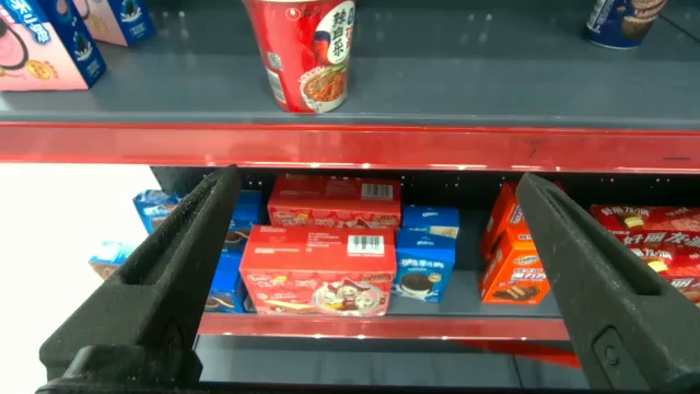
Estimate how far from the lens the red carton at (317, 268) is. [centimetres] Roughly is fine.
52 cm
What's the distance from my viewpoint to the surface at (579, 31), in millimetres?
466 mm
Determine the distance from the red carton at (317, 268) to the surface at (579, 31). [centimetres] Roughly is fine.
48 cm
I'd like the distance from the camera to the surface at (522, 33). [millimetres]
460 mm
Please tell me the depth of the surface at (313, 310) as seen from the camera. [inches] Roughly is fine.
23 in
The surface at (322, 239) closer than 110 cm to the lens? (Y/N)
Y
